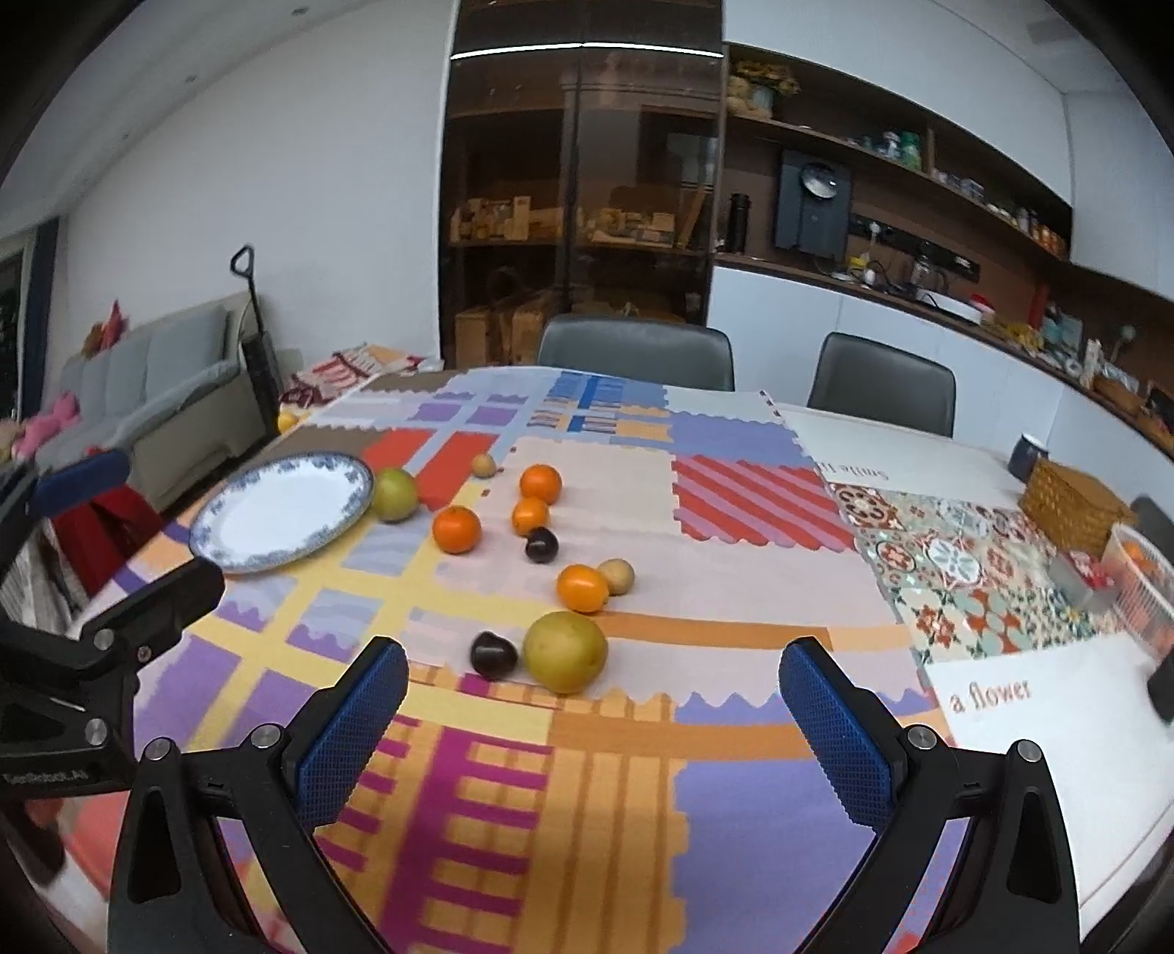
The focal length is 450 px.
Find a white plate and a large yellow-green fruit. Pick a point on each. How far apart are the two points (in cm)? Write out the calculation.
White plate: pixel (287, 508), depth ≈ 38.3 cm
Large yellow-green fruit: pixel (564, 647), depth ≈ 23.7 cm
Offset across the image ≈ 30.5 cm
Depth offset = 38.3 - 23.7 = 14.6 cm
Distance = √(offset across the image² + depth offset²) = √(30.5² + 14.6²) = 33.8 cm
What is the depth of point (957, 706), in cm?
23.1
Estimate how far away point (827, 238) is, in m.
1.222
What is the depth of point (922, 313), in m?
1.010
